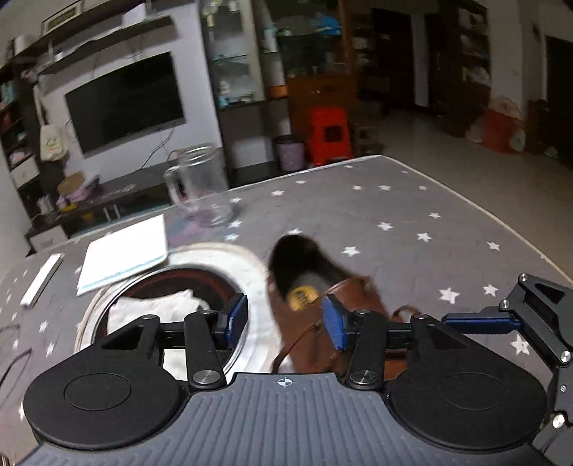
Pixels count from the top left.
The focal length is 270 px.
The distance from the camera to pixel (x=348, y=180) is 0.57 meters.
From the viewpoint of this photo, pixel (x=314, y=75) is 2.08 meters away.
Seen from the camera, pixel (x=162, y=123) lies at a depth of 1.95 meters.
